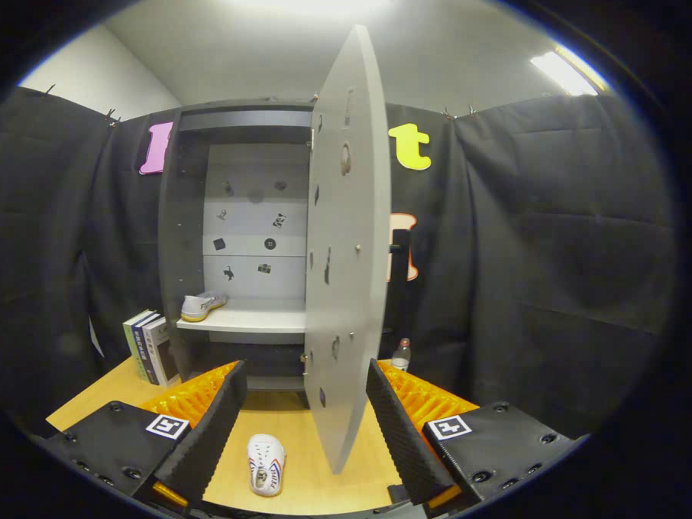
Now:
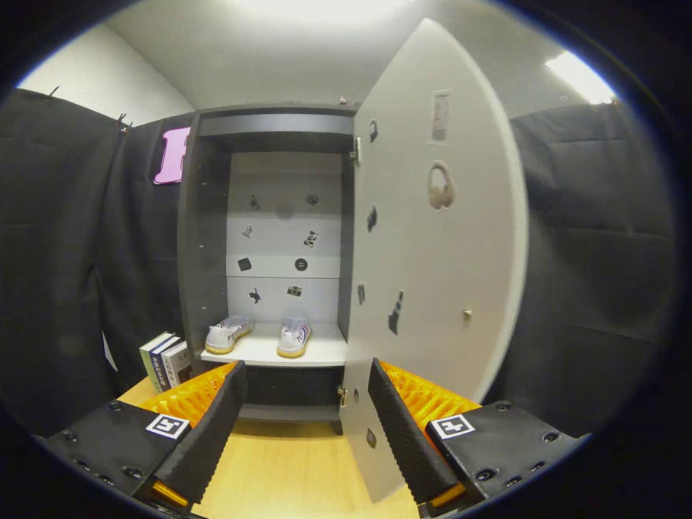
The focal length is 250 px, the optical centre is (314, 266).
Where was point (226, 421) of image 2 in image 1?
on the gripper
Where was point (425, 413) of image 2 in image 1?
on the gripper
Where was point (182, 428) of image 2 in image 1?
on the gripper
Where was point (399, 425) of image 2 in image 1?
on the gripper
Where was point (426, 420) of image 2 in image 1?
on the gripper
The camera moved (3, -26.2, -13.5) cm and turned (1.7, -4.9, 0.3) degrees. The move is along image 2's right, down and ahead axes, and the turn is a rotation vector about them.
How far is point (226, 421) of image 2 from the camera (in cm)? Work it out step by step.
Same point in image 1: it moves with the camera, so can't triangulate
Depth ≈ 9.2 cm
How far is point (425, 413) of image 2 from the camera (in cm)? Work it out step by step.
Same point in image 1: it moves with the camera, so can't triangulate
Depth ≈ 8.0 cm
